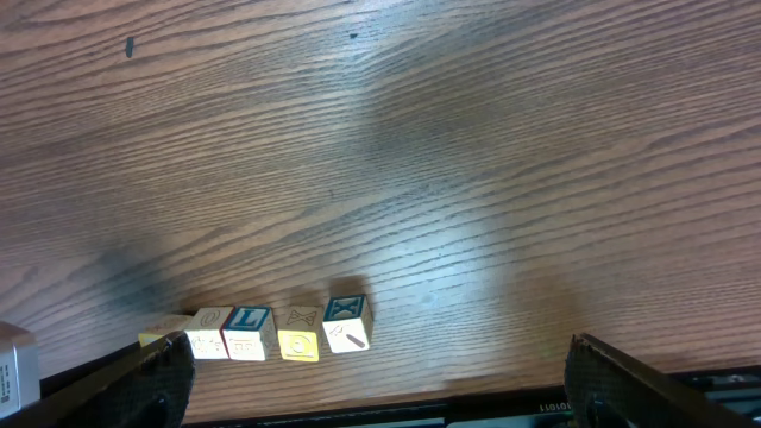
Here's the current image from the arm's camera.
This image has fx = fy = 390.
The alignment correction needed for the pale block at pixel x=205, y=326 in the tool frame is 14 cm left and 14 cm down.
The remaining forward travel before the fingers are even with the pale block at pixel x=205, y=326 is 17 cm.
